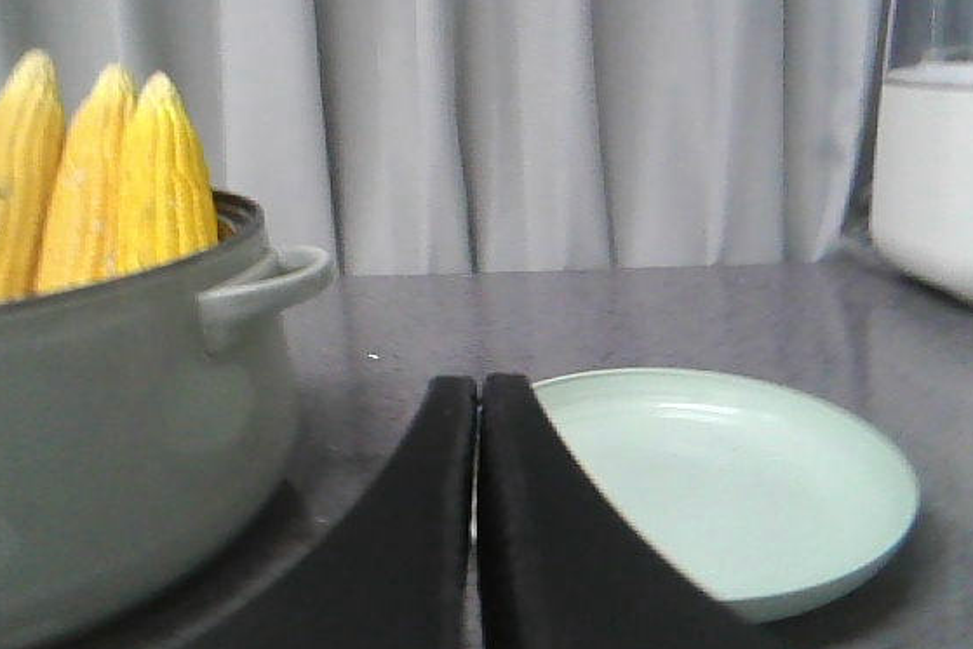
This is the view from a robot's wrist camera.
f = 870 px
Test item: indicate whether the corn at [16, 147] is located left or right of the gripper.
left
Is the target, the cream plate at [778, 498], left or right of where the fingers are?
right
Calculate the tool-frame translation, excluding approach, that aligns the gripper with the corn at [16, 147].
9.1 in left, 2.1 in down
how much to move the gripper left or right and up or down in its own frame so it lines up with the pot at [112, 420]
5.0 in left, 4.0 in down
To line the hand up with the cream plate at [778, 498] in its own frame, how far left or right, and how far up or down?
5.1 in right, 6.9 in down
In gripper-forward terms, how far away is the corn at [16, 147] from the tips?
about 13.0 in
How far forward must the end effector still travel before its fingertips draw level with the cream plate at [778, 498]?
about 8.2 in
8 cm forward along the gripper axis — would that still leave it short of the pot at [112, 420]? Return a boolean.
true
